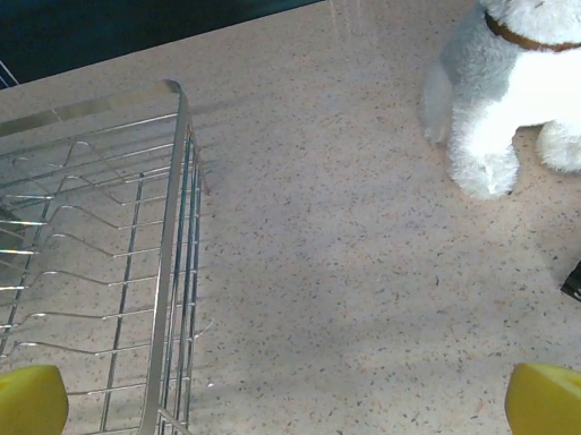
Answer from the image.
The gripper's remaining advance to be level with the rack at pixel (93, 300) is 0.266 meters.
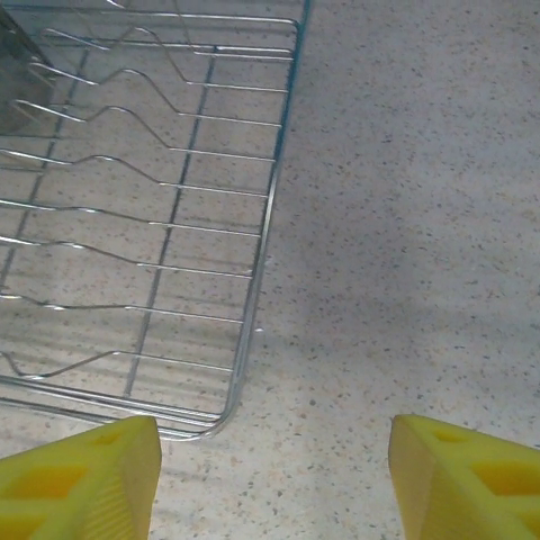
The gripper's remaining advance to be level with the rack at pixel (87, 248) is 0.236 meters.
